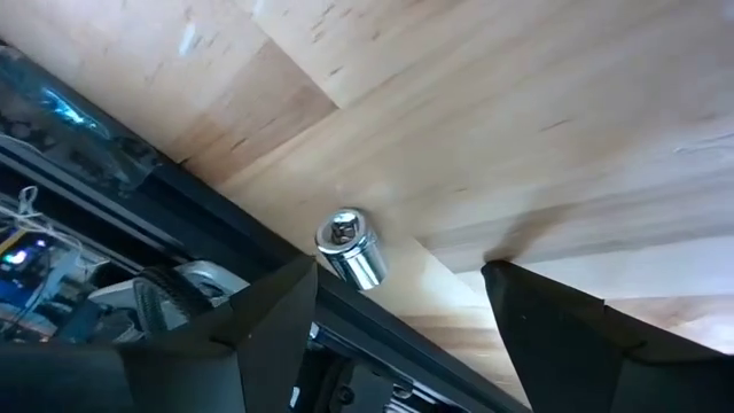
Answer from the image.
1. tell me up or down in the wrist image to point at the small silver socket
Going by the hand-eye camera, the hand must shift toward the small silver socket up.
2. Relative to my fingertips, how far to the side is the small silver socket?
The lateral move that lines the hand up with the small silver socket is 0.6 inches left.
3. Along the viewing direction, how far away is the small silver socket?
Relative to the camera, the small silver socket sits at a depth of 3.7 inches.
